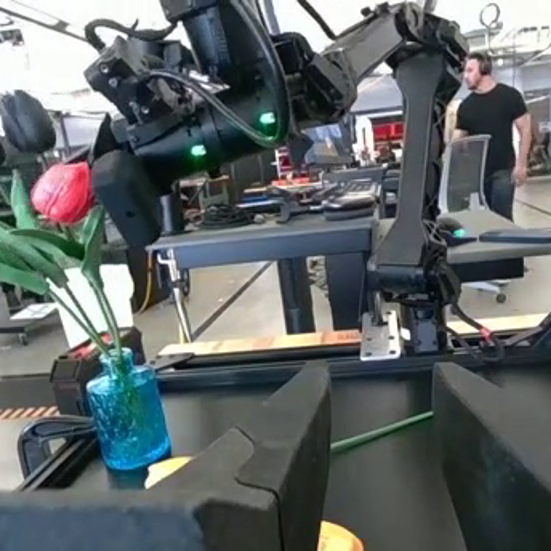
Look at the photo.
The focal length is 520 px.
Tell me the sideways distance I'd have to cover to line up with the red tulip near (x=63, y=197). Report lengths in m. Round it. 0.22 m to the left.
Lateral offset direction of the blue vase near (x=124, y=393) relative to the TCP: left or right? Confirmed: left.
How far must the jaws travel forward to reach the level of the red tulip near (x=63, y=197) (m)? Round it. Roughly 0.30 m ahead of the tips.
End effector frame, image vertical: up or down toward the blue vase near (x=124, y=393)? The gripper should go down.
